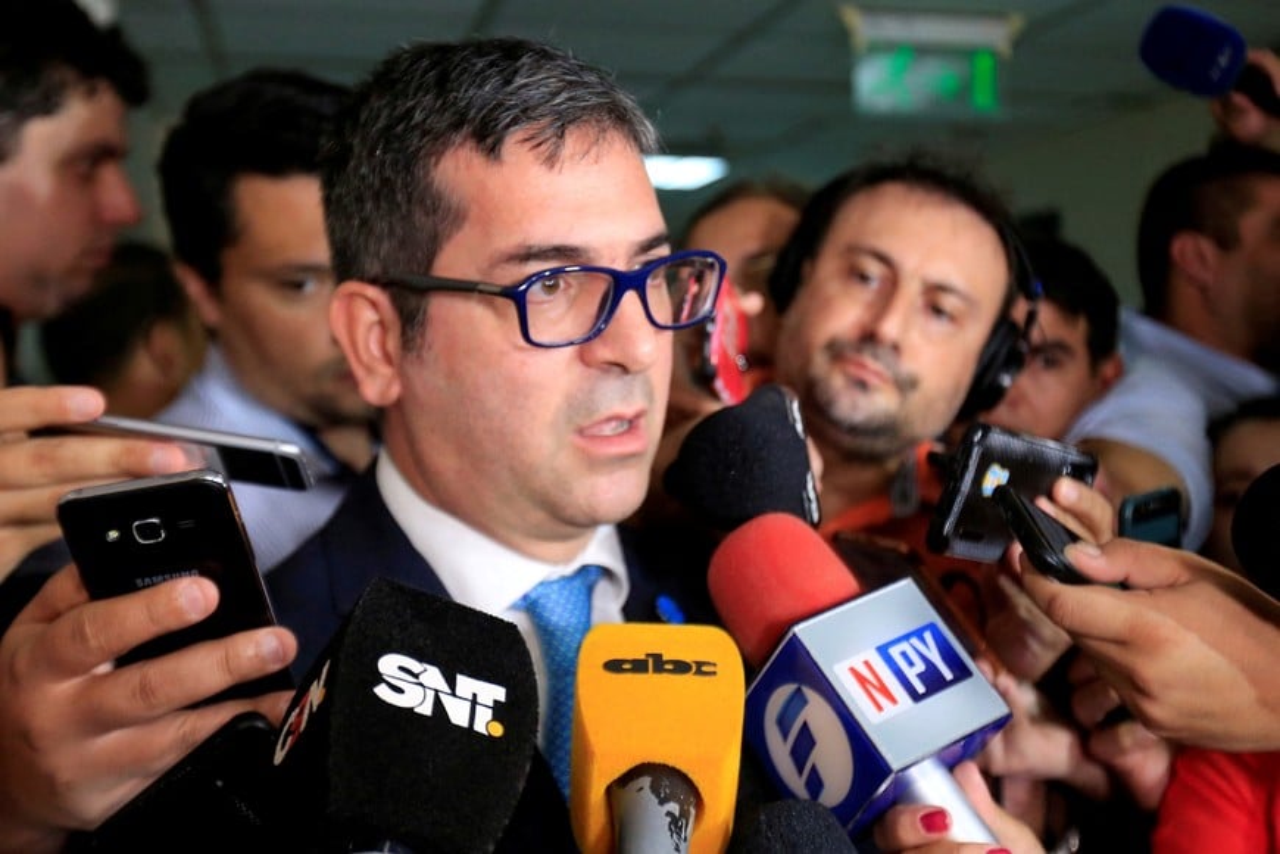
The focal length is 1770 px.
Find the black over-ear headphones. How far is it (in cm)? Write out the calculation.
Location: (1002, 333)
Opposite edges: (793, 230), (1026, 351)
Size in the image = √((1026 - 793)² + (351 - 230)²) = 263 px
Physical size ≈ 18.8 cm
Distance = focal length · physical size / size in the image = 1770 · 18.8 / 263 = 126.5 cm
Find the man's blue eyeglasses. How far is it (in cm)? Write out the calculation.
Location: (598, 296)
Opposite edges: (380, 281), (718, 290)
Size in the image = √((718 - 380)² + (290 - 281)²) = 338 px
Physical size ≈ 17.4 cm
Distance = focal length · physical size / size in the image = 1770 · 17.4 / 338 = 91.1 cm
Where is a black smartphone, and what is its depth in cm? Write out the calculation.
Location: (217, 448)
Opposite edges: (49, 430), (311, 471)
Size in the image = √((311 - 49)² + (471 - 430)²) = 265 px
Physical size ≈ 13.5 cm
Distance = focal length · physical size / size in the image = 1770 · 13.5 / 265 = 90.2 cm
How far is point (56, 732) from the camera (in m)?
0.786
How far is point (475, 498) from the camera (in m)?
0.951
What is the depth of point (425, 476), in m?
0.972
